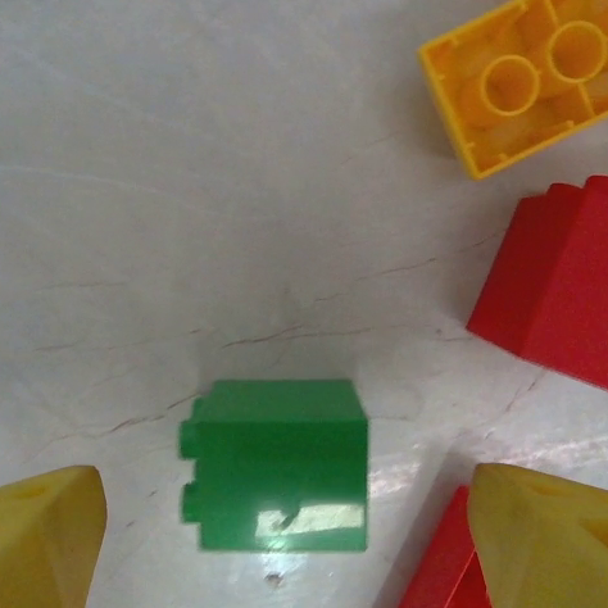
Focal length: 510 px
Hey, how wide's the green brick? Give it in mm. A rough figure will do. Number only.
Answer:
38
